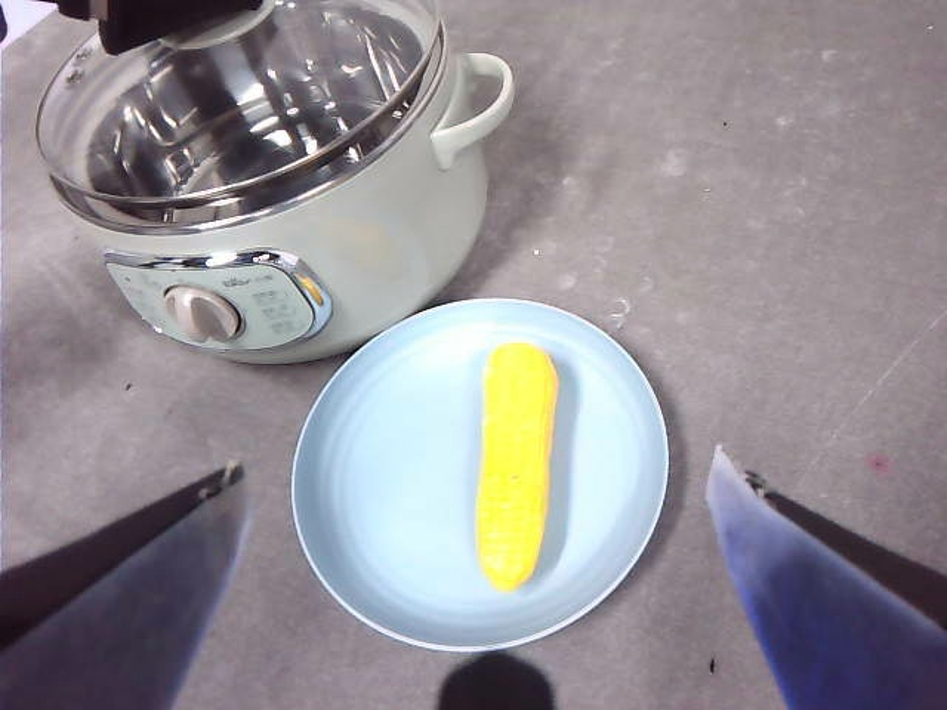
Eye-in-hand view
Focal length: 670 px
<question>What's your best estimate of how long the corn is? (in cm) Answer in a sentence.</question>
<answer>I make the corn about 12.9 cm.</answer>
<question>Which of the two, the lid or the corn, is further from the camera? Tell me briefly.</question>
<answer>the lid</answer>
<question>How far from the lid at pixel (296, 88) is the steamer at pixel (400, 238)? (in cm) Tell me briefly.</question>
<answer>Just about 19.6 cm.</answer>
<question>To pick up the corn, how wide is it across? (in cm) Tell me briefly.</question>
<answer>Close to 3.4 cm.</answer>
<question>Tell me how far into the scene the steamer sits, measured from the camera. (in cm) Tell me briefly.</question>
<answer>Somewhere near 37.0 cm.</answer>
